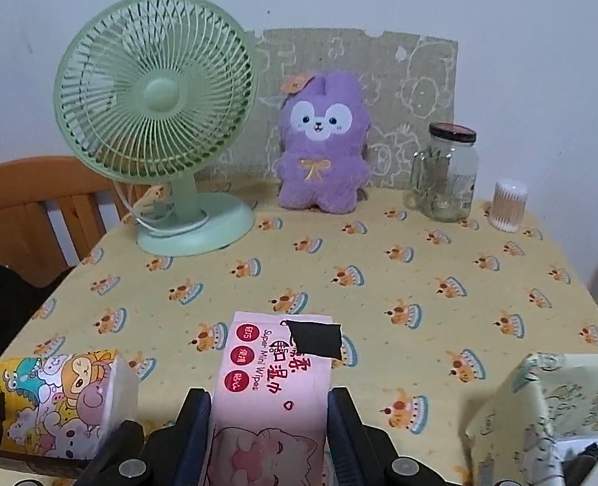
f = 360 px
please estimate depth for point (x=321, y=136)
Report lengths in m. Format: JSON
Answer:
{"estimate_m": 0.516}
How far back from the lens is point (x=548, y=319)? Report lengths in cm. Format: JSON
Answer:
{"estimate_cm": 33.5}
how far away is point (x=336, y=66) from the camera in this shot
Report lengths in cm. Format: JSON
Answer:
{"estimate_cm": 55.3}
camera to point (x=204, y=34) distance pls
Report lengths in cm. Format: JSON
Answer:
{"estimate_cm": 32.4}
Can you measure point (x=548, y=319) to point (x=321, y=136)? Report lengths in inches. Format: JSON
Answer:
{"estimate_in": 15.2}
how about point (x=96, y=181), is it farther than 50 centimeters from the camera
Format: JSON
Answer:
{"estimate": true}
